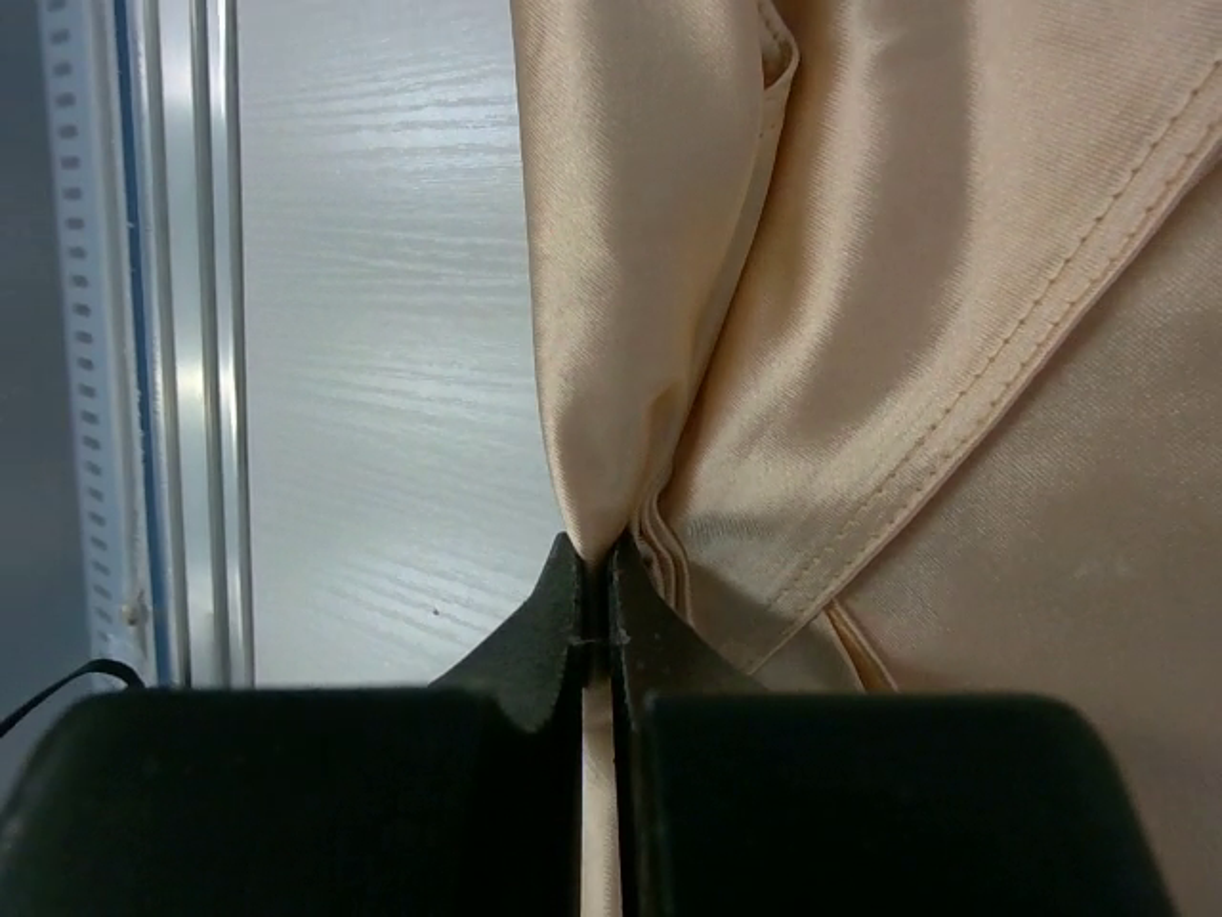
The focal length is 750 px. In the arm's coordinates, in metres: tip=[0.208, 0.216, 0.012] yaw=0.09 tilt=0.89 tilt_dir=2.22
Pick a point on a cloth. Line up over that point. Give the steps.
Cloth: pixel (875, 266)
Spot straight below the gripper: (624, 553)
Gap right in the image ≈ 0.049 m
Gap up in the image ≈ 0.056 m
Image right, in the arm's axes = (cos(yaw), sin(yaw)) = (cos(0.09), sin(0.09)) = (0.996, 0.090)
Image up, in the arm's axes = (-sin(yaw), cos(yaw)) = (-0.090, 0.996)
Move = gap right * image right + gap up * image up = 0.049 * (0.996, 0.090) + 0.056 * (-0.090, 0.996) = (0.044, 0.060) m
Target = tip + move = (0.208, 0.216) + (0.044, 0.060) = (0.252, 0.276) m
Distance to move = sqrt(0.044^2 + 0.060^2) = 0.074 m
Already lined up (within 0.02 m)? 0.074 >= 0.02, so no
